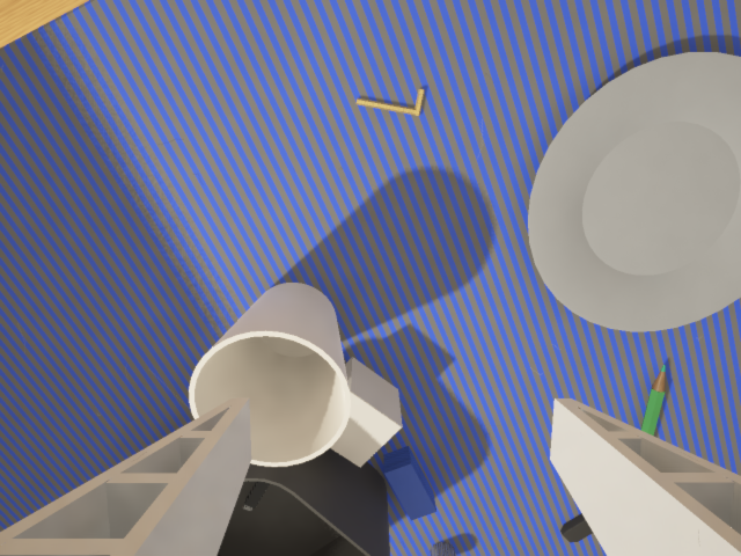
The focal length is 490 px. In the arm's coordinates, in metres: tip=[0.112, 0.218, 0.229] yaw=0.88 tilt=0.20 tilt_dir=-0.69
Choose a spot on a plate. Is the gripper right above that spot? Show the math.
Plate: at (645, 197)
Spot straight below the gripper: (379, 215)
Gap right in the image: about 0.183 m
Gap up in the image: about 0.014 m
Image right, in the arm's axes = (cos(yaw), sin(yaw)) = (cos(0.88), sin(0.88)) = (0.637, 0.771)
Image up, in the arm's axes = (-sin(yaw), cos(yaw)) = (-0.771, 0.637)
Move = gap right * image right + gap up * image up = 0.183 * (0.637, 0.771) + 0.014 * (-0.771, 0.637) = (0.106, 0.150) m
New position = tip + move = (0.112, 0.218) + (0.106, 0.150) = (0.218, 0.368) m
Distance to move = sqrt(0.106^2 + 0.150^2) = 0.184 m
Lined up (within 0.02 m)? 0.184 >= 0.02, so no
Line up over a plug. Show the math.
Plug: at (255, 495)
Spot straight below the gripper: (379, 215)
Gap right in the image: about -0.103 m
Gap up in the image: about -0.244 m
Image right, in the arm's axes = (cos(yaw), sin(yaw)) = (cos(0.88), sin(0.88)) = (0.637, 0.771)
Image up, in the arm's axes = (-sin(yaw), cos(yaw)) = (-0.771, 0.637)
Move = gap right * image right + gap up * image up = -0.103 * (0.637, 0.771) + (-0.244) * (-0.771, 0.637) = (0.123, -0.235) m
New position = tip + move = (0.112, 0.218) + (0.123, -0.235) = (0.235, -0.017) m
Distance to move = sqrt(0.123^2 + (-0.235)^2) = 0.265 m
Already lined up (within 0.02 m)? 0.265 >= 0.02, so no
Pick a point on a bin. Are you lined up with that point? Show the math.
Bin: at (301, 529)
Spot straight below the gripper: (379, 215)
Gap right in the image: about -0.066 m
Gap up in the image: about -0.292 m
Image right, in the arm's axes = (cos(yaw), sin(yaw)) = (cos(0.88), sin(0.88)) = (0.637, 0.771)
Image up, in the arm's axes = (-sin(yaw), cos(yaw)) = (-0.771, 0.637)
Move = gap right * image right + gap up * image up = -0.066 * (0.637, 0.771) + (-0.292) * (-0.771, 0.637) = (0.183, -0.237) m
New position = tip + move = (0.112, 0.218) + (0.183, -0.237) = (0.295, -0.019) m
Distance to move = sqrt(0.183^2 + (-0.237)^2) = 0.299 m
Lined up (within 0.02 m)? 0.299 >= 0.02, so no
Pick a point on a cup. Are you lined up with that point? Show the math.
Cup: at (280, 375)
Spot straight below the gripper: (379, 215)
Gap right in the image: about -0.070 m
Gap up in the image: about -0.114 m
Image right, in the arm's axes = (cos(yaw), sin(yaw)) = (cos(0.88), sin(0.88)) = (0.637, 0.771)
Image up, in the arm's axes = (-sin(yaw), cos(yaw)) = (-0.771, 0.637)
Move = gap right * image right + gap up * image up = -0.070 * (0.637, 0.771) + (-0.114) * (-0.771, 0.637) = (0.043, -0.127) m
New position = tip + move = (0.112, 0.218) + (0.043, -0.127) = (0.155, 0.091) m
Distance to move = sqrt(0.043^2 + (-0.127)^2) = 0.134 m
Lined up (within 0.02 m)? 0.134 >= 0.02, so no
